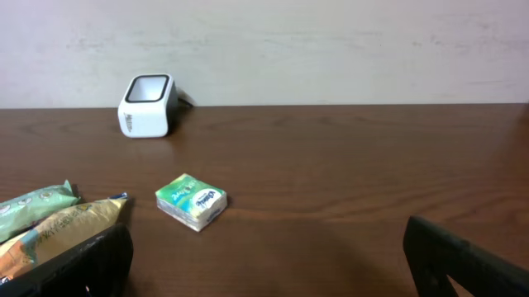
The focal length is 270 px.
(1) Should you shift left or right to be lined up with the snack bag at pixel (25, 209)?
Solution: left
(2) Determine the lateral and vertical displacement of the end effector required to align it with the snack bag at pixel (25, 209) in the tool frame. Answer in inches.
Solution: left: 10.4 inches and down: 4.5 inches
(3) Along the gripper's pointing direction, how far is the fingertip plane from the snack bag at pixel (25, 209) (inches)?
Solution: 6.5 inches
